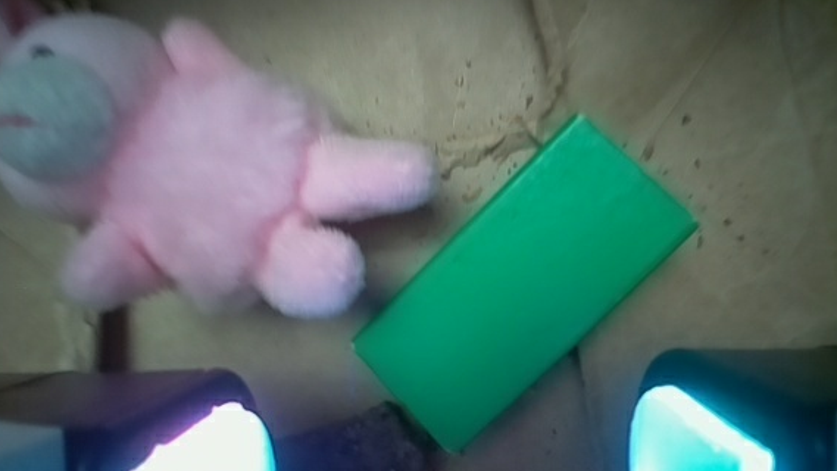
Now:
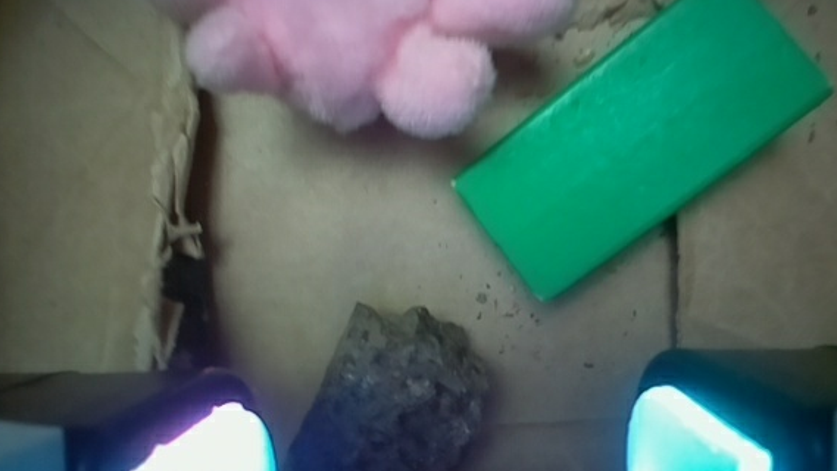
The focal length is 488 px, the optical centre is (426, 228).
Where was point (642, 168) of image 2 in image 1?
[528, 317]
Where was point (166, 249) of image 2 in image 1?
hidden
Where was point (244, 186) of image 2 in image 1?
[159, 355]
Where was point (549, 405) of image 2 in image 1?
out of view
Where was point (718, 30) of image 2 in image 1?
[582, 178]
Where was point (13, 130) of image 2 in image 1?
out of view
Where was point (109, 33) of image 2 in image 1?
[11, 216]
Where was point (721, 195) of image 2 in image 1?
[617, 313]
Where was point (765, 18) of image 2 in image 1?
[626, 162]
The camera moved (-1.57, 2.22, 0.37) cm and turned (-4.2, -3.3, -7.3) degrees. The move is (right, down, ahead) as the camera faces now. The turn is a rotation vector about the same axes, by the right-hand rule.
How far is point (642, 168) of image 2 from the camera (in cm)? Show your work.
Same point in image 1: (528, 317)
Lens distortion: small
Without the rotation = (528, 317) rotated by (4.2, 3.3, 7.3) degrees = (546, 295)
Shift in y = 295 - 168 = 127 px
Pixels from centre = 295 - 228 = 67 px
Depth = (focal length * move down - pixels from centre * move ahead) / shift = (488 * 2.22 - 67 * 0.37) / 127 = (1083.36 - 24.79) / 127 = 1058.57 / 127 = 8.3 cm
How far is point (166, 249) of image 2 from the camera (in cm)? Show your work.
Same point in image 1: hidden, so can't triangulate
Estimated depth ≈ 9.9 cm
